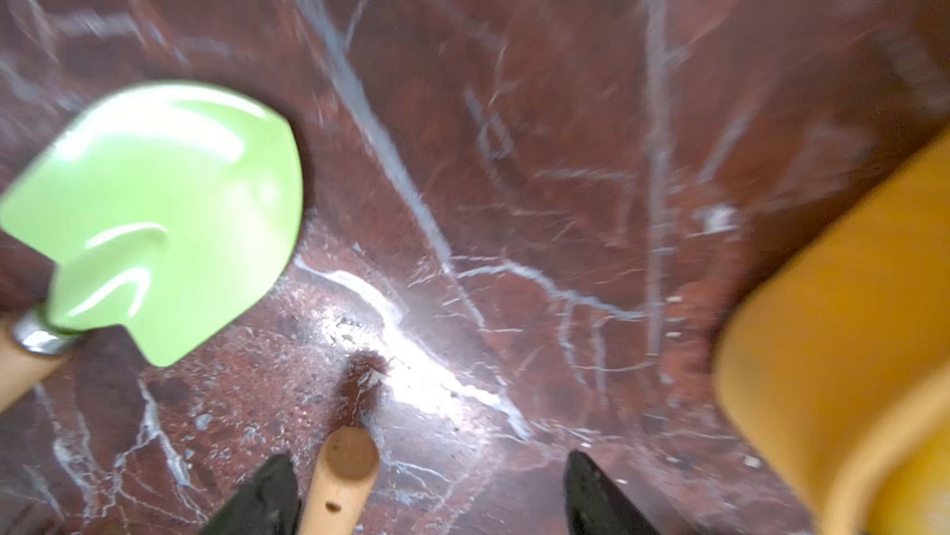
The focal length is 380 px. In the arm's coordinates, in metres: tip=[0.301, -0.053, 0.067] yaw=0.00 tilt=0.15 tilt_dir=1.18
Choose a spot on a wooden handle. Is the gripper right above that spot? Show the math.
Wooden handle: at (346, 467)
Where the gripper would land: (419, 338)
Error right in the image: about -0.028 m
Error up in the image: about -0.028 m
Image right, in the arm's axes = (cos(yaw), sin(yaw)) = (cos(0.00), sin(0.00)) = (1.000, 0.000)
Image up, in the arm's axes = (-sin(yaw), cos(yaw)) = (0.000, 1.000)
Move = error right * image right + error up * image up = -0.028 * (1.000, 0.000) + (-0.028) * (0.000, 1.000) = (-0.028, -0.028) m
Target = tip + move = (0.301, -0.053) + (-0.028, -0.028) = (0.273, -0.081) m
Distance to move = sqrt((-0.028)^2 + (-0.028)^2) = 0.040 m
Lined up (within 0.02 m)? 0.040 >= 0.02, so no
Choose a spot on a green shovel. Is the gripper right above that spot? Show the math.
Green shovel: at (160, 198)
Where the gripper would land: (419, 338)
Error right in the image: about -0.090 m
Error up in the image: about 0.056 m
Image right, in the arm's axes = (cos(yaw), sin(yaw)) = (cos(0.00), sin(0.00)) = (1.000, 0.000)
Image up, in the arm's axes = (-sin(yaw), cos(yaw)) = (0.000, 1.000)
Move = error right * image right + error up * image up = -0.090 * (1.000, 0.000) + 0.056 * (0.000, 1.000) = (-0.090, 0.056) m
Target = tip + move = (0.301, -0.053) + (-0.090, 0.056) = (0.211, 0.003) m
Distance to move = sqrt((-0.090)^2 + 0.056^2) = 0.106 m
Lined up (within 0.02 m)? 0.106 >= 0.02, so no
